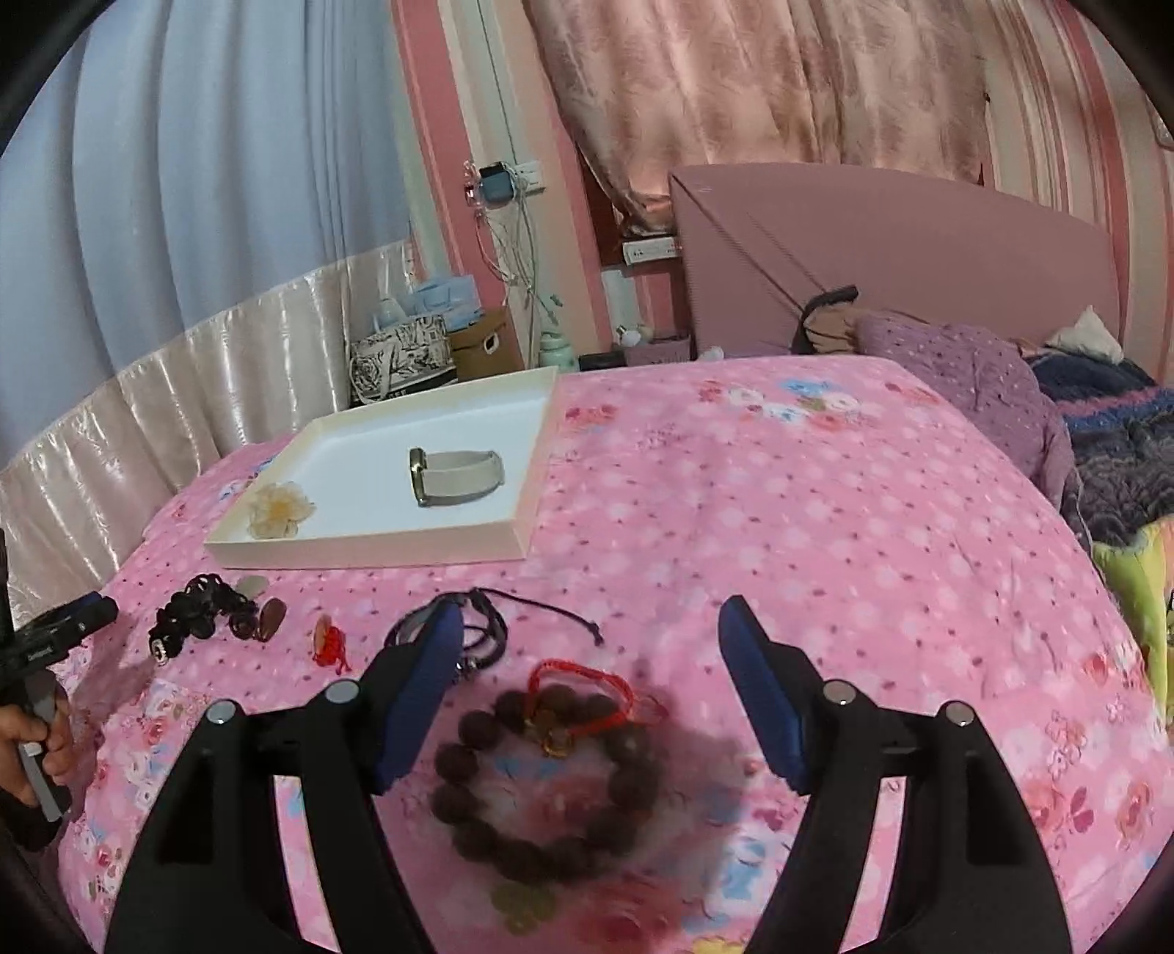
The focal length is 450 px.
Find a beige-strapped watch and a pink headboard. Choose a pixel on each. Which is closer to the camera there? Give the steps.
Beige-strapped watch: at (446, 478), depth ≈ 32.3 cm
Pink headboard: at (768, 236), depth ≈ 99.3 cm
Comparison: 32.3 < 99.3
Closer: beige-strapped watch
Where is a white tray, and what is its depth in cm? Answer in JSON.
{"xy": [348, 461], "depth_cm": 45.1}
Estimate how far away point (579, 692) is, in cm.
18.7
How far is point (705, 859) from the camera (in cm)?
11.8
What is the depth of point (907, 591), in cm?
18.8
